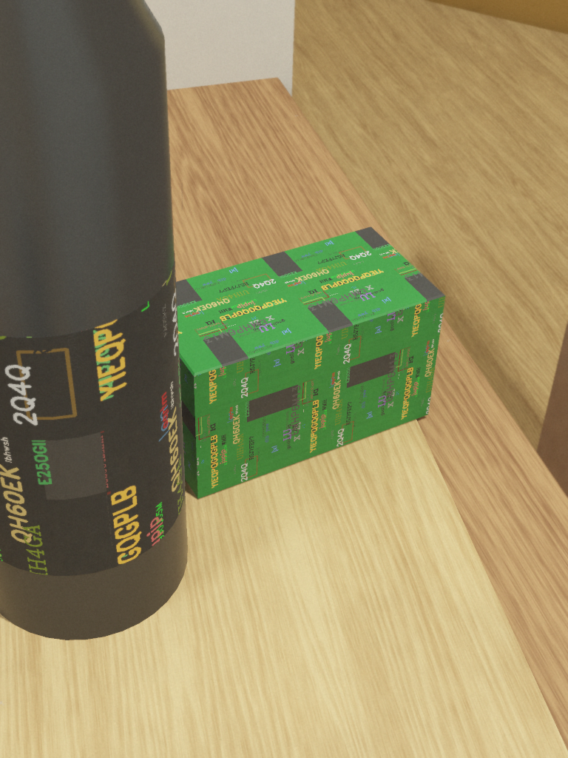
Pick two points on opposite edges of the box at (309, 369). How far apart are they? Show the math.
Actual span ≈ 9.7 cm
Endpoints: (277, 253), (332, 449)
Apparent span = sqrt((332 - 277)^2 + (449 - 253)^2) = 204 px
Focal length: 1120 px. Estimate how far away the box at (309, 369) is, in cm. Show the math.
Distance = focal length * actual span / apparent span = 1120 * 9.7 / 204 = 53.3 cm
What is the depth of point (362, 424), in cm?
53.9
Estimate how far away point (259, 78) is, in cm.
84.7
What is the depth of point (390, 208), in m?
2.073
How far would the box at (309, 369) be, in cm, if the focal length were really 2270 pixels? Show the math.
Distance = focal length * actual span / apparent span = 2270 * 9.7 / 204 = 107.9 cm
